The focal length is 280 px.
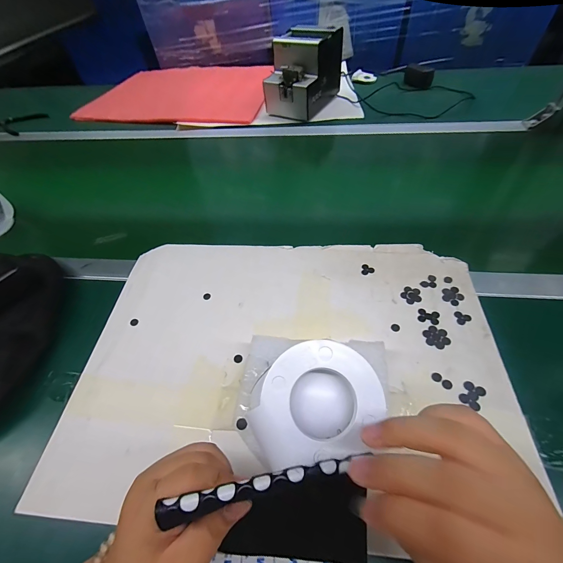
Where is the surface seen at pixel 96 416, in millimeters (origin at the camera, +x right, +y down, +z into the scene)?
(-209, 152, 321)

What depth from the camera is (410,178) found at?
1165mm

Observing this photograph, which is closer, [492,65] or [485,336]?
[485,336]

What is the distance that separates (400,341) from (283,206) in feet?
3.74

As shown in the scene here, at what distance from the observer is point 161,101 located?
94.5 centimetres

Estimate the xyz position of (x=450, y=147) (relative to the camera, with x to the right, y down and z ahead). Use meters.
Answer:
(0.608, -0.481, 1.023)

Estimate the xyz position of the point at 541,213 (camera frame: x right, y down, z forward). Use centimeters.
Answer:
(64.6, -16.9, 70.7)

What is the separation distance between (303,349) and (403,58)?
1132 millimetres

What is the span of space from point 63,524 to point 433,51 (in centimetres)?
135.6

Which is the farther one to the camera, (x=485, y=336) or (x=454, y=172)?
(x=454, y=172)

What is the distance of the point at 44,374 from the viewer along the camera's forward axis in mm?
351

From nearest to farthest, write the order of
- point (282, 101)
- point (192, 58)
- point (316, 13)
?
point (282, 101) < point (316, 13) < point (192, 58)

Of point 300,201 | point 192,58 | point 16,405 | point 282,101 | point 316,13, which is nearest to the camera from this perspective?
point 16,405

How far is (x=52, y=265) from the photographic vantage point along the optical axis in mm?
435

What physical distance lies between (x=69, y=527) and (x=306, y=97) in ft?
2.69

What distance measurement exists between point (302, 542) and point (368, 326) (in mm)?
228

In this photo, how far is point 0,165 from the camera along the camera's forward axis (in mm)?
1179

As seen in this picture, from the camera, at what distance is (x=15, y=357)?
345 millimetres

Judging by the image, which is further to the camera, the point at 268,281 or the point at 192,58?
the point at 192,58

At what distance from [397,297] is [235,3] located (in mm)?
1027

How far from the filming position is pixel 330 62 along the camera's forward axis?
69.3 cm

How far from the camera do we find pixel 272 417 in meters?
0.20

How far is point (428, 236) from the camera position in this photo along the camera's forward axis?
1.19 metres
